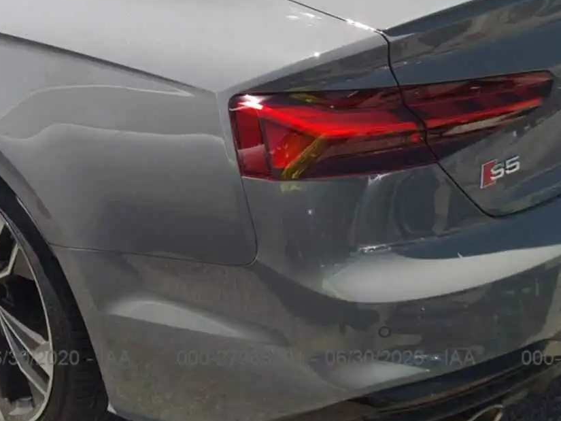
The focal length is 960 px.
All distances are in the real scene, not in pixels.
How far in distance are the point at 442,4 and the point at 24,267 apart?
43.6 inches

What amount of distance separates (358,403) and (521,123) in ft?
2.02

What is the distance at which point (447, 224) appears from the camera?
1.84 m

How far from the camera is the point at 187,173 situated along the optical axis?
6.00 ft

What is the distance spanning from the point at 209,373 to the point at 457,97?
725 millimetres

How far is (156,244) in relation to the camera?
1.91m

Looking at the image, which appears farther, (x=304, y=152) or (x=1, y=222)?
(x=1, y=222)

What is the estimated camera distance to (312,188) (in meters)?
1.74

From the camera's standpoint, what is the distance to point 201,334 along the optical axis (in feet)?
6.32

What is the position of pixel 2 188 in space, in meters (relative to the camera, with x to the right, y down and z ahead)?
(-0.64, -0.05, 2.17)

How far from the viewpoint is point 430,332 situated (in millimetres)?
1830

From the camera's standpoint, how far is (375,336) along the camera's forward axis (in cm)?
181

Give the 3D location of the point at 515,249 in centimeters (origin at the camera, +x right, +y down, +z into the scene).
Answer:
(44, 7, 190)

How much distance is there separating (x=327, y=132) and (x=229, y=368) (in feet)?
1.72

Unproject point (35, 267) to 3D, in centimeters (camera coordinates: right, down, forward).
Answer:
(-55, 13, 214)

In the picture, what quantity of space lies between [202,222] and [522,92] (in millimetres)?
661

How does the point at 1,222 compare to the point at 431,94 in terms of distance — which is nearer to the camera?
the point at 431,94

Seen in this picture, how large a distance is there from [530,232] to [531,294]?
0.12m

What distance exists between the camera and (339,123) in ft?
5.69

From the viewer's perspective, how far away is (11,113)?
2.06m
